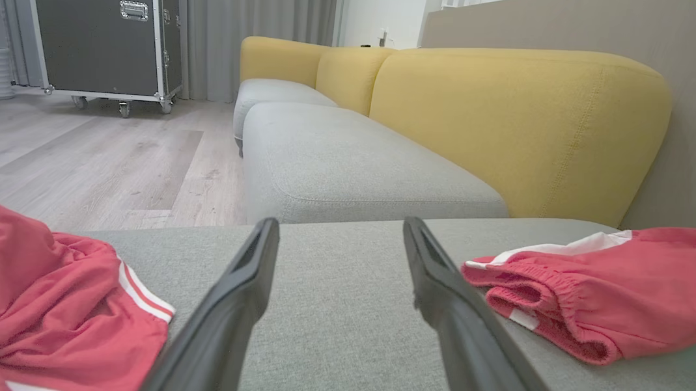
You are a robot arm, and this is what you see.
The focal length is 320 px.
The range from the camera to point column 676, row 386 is 236 millimeters.
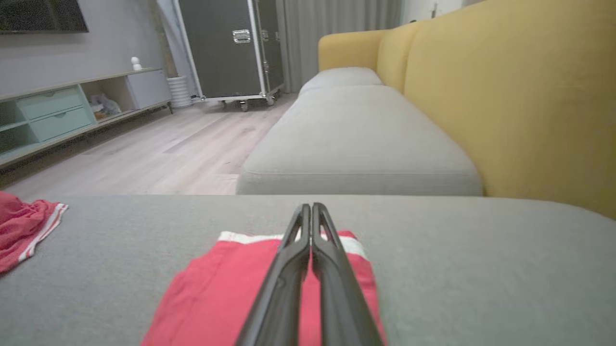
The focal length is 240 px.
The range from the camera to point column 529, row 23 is 413 millimeters.
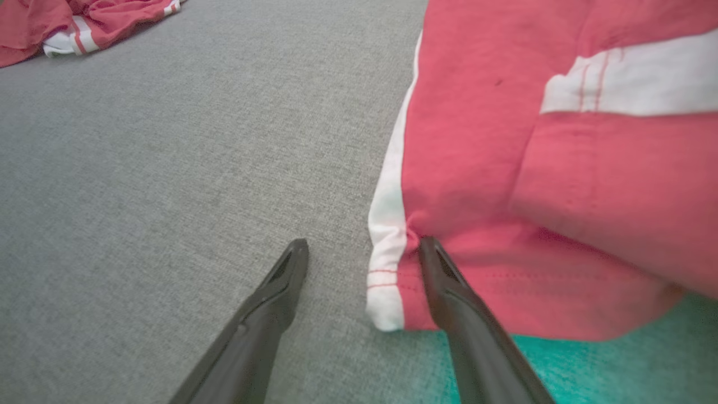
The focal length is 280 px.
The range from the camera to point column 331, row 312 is 97 millimeters.
